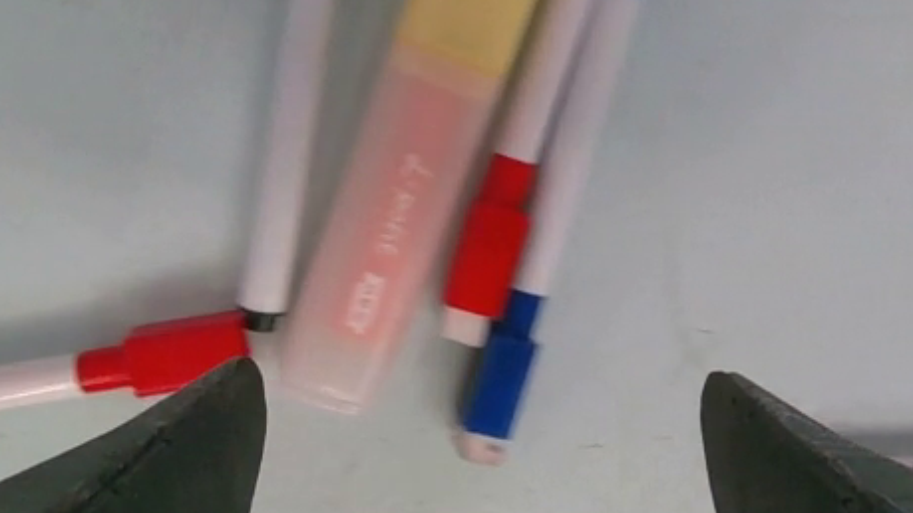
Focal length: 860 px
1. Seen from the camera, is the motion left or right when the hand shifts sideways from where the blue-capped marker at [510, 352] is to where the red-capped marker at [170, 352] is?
Left.
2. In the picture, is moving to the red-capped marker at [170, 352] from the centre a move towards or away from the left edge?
Towards.
